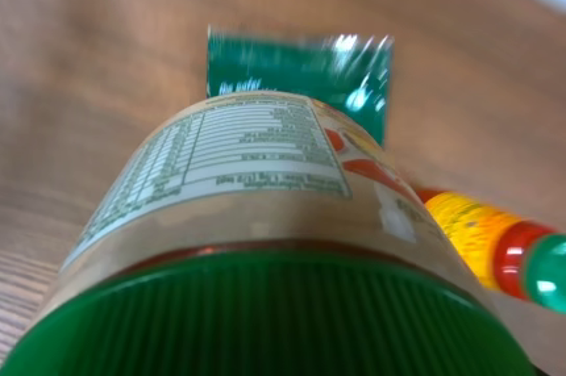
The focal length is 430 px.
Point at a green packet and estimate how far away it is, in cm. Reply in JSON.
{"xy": [331, 69], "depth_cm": 32.7}
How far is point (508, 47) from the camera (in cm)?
37.4
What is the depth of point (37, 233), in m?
0.309
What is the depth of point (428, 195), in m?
0.351
